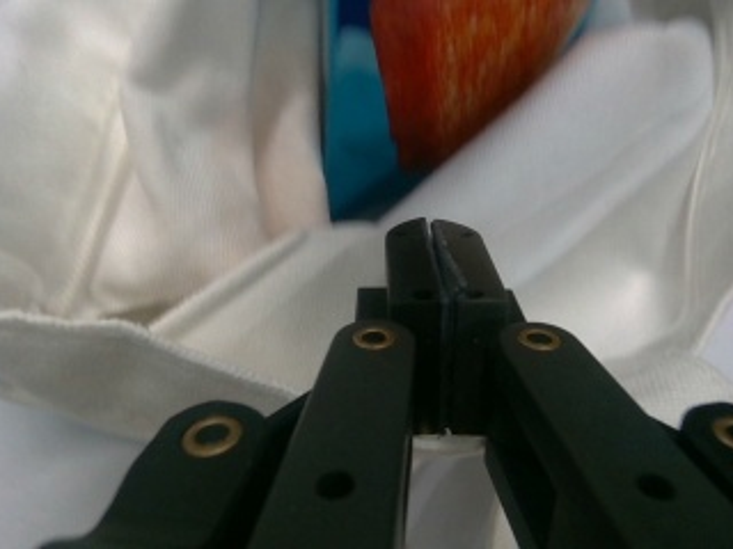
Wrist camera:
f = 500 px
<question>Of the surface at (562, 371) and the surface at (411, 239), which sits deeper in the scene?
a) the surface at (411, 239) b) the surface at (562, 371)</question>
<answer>a</answer>
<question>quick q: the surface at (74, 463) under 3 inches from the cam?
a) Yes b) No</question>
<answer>b</answer>
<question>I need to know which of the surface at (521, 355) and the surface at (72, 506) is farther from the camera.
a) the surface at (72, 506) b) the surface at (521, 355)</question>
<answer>a</answer>
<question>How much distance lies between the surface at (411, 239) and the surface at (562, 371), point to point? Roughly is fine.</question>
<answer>2 inches.</answer>
